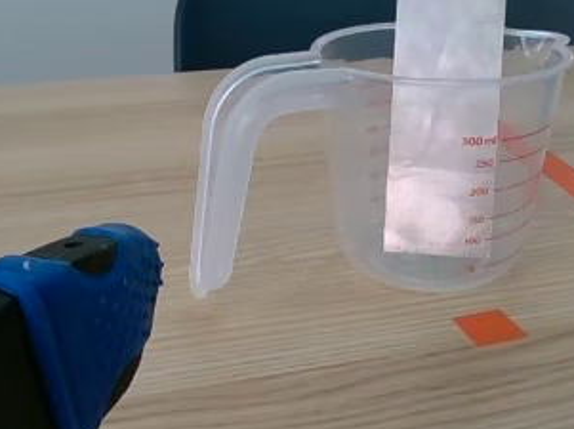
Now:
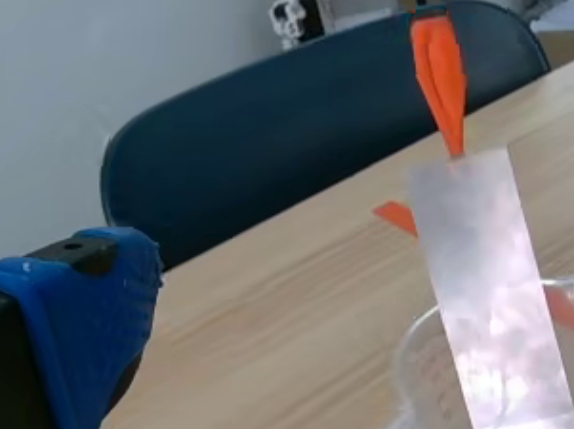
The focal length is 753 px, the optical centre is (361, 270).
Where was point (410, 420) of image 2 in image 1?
[312, 65]
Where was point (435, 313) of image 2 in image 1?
[389, 31]
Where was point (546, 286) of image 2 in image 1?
[511, 40]
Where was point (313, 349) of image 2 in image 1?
[297, 135]
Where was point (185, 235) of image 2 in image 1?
hidden
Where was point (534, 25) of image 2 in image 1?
out of view
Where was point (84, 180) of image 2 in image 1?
hidden
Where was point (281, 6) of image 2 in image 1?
out of view
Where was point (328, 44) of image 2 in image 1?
out of view
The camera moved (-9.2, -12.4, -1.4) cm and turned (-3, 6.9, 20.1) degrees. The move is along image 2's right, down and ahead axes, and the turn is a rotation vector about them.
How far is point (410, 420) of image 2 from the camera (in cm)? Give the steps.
Same point in image 1: (312, 65)
Lens distortion: small
Without the rotation = (312, 65) rotated by (3, -6.9, -20.1) degrees = (143, 65)
Disparity in y = 65 - 420 = -355 px
Pixels from centre = 65 - 270 = -205 px
Depth = (focal length × move down - pixels from centre × move ahead) / disparity = (753 × (-12.4) - (-205) × (-1.4)) / (-355) = (-9337.2 - 287) / (-355) = -9624.2 / (-355) = 27.1 cm
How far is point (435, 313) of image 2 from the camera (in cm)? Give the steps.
Same point in image 1: (389, 31)
Lens distortion: small
Without the rotation = (389, 31) rotated by (3, -6.9, -20.1) degrees = (206, 6)
Disparity in y = 6 - 313 = -307 px
Pixels from centre = 6 - 270 = -264 px
Depth = (focal length × move down - pixels from centre × move ahead) / disparity = (753 × (-12.4) - (-264) × (-1.4)) / (-307) = (-9337.2 - 369.6) / (-307) = -9706.8 / (-307) = 31.6 cm
